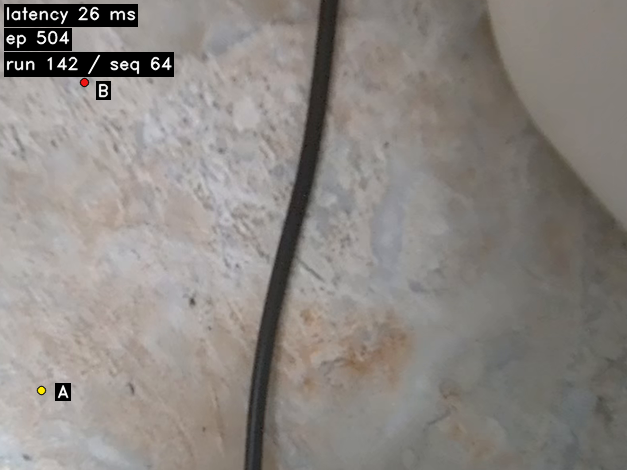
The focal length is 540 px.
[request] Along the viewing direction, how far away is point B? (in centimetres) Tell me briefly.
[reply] About 9.1 centimetres from the camera.
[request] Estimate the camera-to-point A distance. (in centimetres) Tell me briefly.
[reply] Depth: 8.6 centimetres.
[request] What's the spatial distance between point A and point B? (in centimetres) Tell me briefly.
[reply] Looks like 5.0 centimetres.
